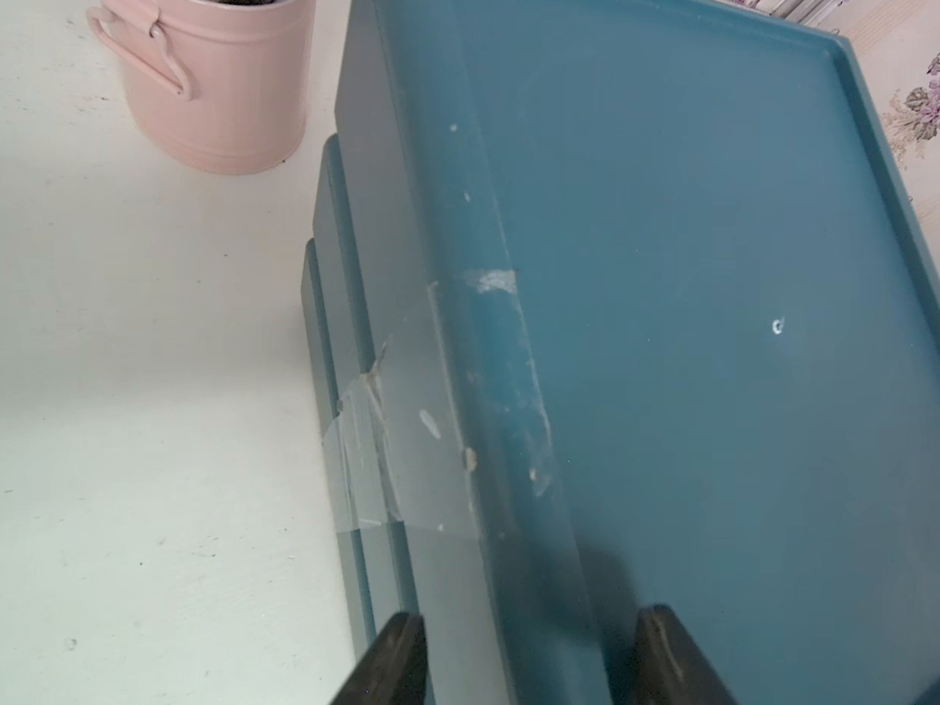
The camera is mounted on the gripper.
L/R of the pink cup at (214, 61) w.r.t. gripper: Left
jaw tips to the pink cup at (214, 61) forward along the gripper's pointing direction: 19.2 centimetres
